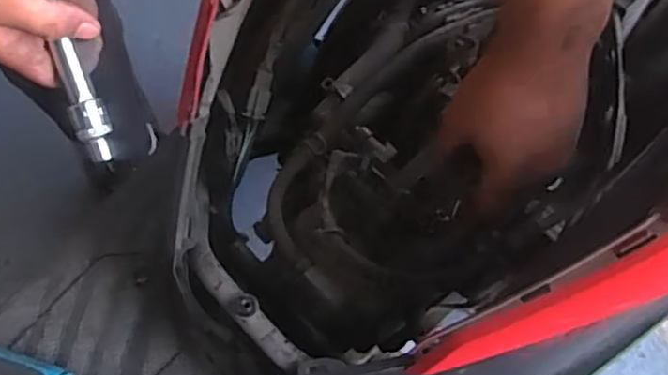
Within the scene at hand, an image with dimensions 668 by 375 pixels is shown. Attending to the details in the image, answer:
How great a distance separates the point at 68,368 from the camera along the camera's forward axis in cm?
58.1

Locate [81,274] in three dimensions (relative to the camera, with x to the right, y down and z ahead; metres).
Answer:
(-0.249, 0.085, 0.618)

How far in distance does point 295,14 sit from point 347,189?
14.5 centimetres

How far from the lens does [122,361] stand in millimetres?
586

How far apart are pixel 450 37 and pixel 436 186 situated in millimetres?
158

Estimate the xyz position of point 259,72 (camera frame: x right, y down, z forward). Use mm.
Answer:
(-61, -92, 517)

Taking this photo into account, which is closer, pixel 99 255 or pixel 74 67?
pixel 74 67

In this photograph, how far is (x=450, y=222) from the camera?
0.52 meters

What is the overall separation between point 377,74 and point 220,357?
293mm

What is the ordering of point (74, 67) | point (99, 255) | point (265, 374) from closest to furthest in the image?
point (74, 67)
point (265, 374)
point (99, 255)

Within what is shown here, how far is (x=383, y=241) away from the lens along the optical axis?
0.48 meters

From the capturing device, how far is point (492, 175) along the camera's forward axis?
1.388ft

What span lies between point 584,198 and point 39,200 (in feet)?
2.45

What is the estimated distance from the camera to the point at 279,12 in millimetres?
510

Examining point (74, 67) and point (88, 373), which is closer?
point (74, 67)

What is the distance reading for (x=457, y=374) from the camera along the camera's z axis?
427 millimetres

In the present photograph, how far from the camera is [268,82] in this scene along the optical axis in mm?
522

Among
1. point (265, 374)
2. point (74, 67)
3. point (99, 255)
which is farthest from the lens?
point (99, 255)

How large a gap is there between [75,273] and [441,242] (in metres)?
0.36

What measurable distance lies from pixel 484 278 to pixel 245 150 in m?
0.25

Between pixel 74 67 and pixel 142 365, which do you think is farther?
pixel 142 365

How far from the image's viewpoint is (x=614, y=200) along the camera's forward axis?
466 mm

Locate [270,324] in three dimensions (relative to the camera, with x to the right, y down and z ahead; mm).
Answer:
(-49, 105, 483)
